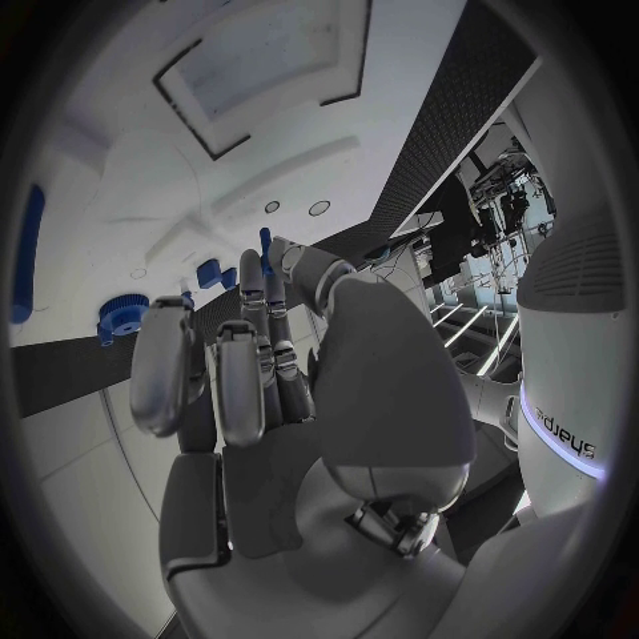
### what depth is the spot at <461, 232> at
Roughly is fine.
98 centimetres

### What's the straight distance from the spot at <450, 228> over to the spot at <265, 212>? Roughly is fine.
139 centimetres

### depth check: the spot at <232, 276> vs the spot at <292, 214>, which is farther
the spot at <232, 276>

